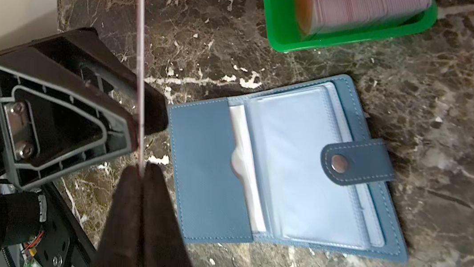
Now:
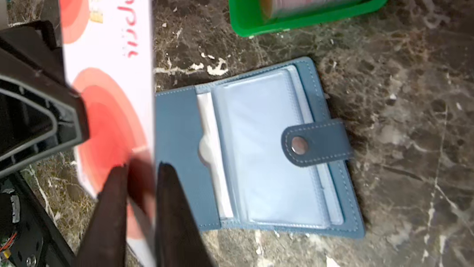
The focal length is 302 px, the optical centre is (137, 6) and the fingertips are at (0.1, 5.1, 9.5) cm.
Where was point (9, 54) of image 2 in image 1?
[58, 64]
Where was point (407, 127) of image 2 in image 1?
[454, 152]
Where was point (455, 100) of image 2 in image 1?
out of view
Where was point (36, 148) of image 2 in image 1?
[84, 155]
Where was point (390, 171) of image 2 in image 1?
[436, 196]
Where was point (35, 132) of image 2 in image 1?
[82, 140]
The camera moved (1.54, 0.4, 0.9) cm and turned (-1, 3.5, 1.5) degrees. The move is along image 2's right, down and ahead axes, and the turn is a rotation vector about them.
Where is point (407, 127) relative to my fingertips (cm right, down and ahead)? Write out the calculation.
In image 1: (454, 152)
Lens distortion: small
With the camera's turn undone = (454, 152) rotated by (1, -3.5, -1.5) degrees = (419, 130)
Parallax in x = 419 - 407 = 12 px
Pixels from centre = 419 - 137 = 282 px
Depth = (focal length × move right - pixels from centre × move ahead) / parallax = (302 × 1.54 - 282 × 0.9) / 12 = (465.08 - 253.8) / 12 = 211.28 / 12 = 17.6 cm
Right of the camera ≈ 15.9 cm
Down from the camera ≈ 6.6 cm
Offset = (right, down, depth) - fingertips = (15.9, 6.6, 17.6) - (0.1, 5.1, 9.5) = (15.8, 1.5, 8.1) cm
Between the fingers? no
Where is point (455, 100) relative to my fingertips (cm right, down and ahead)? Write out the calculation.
In image 1: out of view, so can't triangulate
Depth ≈ 16.8 cm
Right of the camera ≈ 17.8 cm
Down from the camera ≈ 4.9 cm
Offset = (right, down, depth) - fingertips = (17.8, 4.9, 16.8) - (0.1, 5.1, 9.5) = (17.7, -0.2, 7.3) cm
Between the fingers? no
